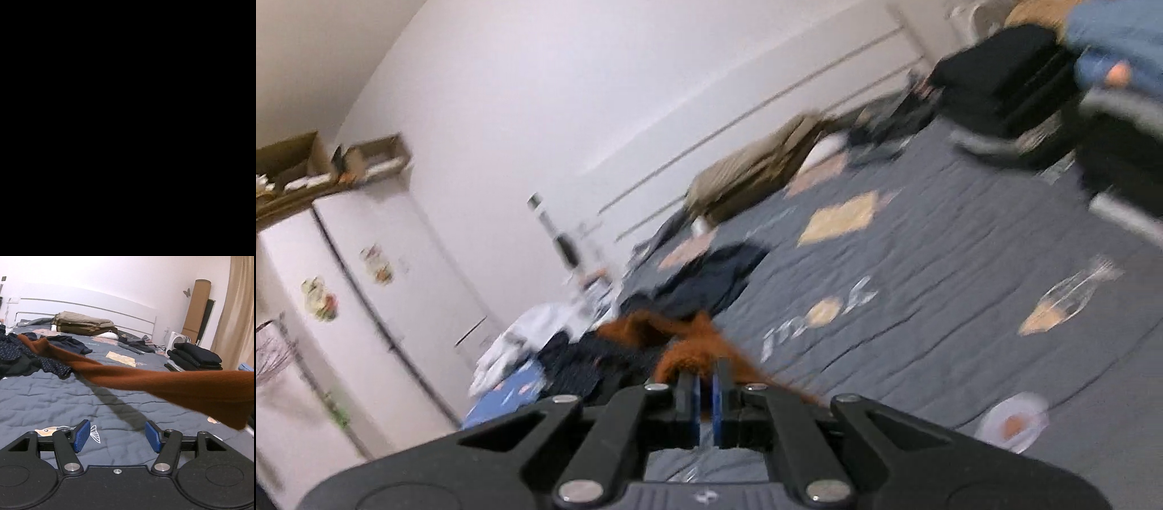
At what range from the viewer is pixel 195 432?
423 mm

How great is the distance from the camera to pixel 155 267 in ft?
5.239

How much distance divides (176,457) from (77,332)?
1.409 meters

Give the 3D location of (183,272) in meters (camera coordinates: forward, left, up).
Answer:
(1.734, -0.856, 1.633)

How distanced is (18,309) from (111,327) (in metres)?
1.092

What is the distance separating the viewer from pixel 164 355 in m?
1.505

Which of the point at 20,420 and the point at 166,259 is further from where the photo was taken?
the point at 166,259

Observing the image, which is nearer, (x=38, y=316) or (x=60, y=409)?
(x=60, y=409)

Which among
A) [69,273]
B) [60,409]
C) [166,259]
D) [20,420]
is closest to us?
[20,420]

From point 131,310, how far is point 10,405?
176.1cm

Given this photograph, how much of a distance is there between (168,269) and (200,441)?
7.626 feet

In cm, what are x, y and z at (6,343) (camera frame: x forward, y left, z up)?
(42.3, 44.1, 14.9)

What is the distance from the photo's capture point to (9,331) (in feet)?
3.426

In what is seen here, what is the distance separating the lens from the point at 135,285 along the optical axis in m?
1.634

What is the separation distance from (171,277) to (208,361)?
5.401ft

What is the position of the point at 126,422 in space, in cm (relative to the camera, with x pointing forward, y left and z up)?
(38.4, 0.2, -9.9)

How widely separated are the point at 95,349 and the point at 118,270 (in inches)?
48.79

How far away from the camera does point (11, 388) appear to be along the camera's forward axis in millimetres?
340

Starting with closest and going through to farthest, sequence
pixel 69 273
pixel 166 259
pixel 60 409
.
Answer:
1. pixel 60 409
2. pixel 69 273
3. pixel 166 259

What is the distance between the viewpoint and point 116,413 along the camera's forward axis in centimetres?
40.7

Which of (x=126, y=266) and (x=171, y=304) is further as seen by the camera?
(x=171, y=304)

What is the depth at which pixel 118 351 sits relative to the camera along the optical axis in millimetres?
1101

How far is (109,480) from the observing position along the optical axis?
5.1 centimetres
